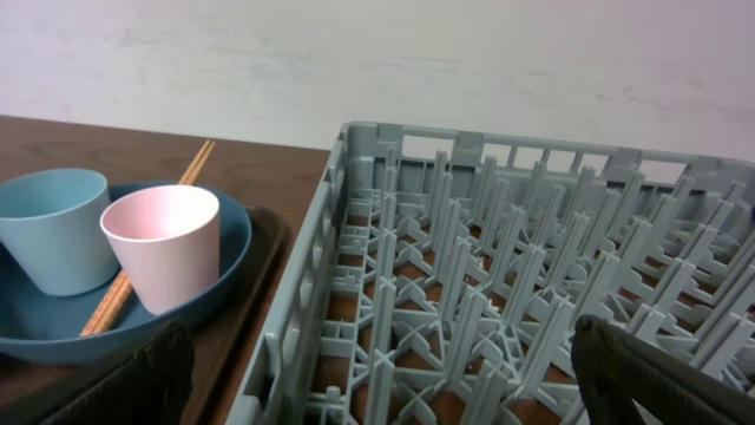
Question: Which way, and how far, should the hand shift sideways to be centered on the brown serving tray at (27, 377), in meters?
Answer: 0.229 m left, roughly.

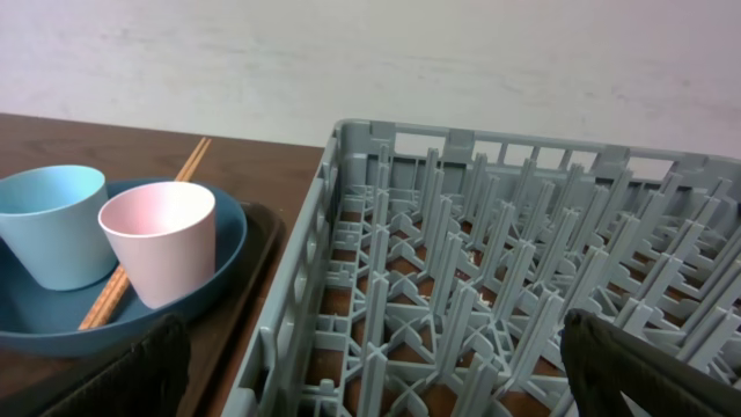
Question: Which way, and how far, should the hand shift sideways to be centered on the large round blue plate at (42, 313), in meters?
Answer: 0.251 m left, roughly.

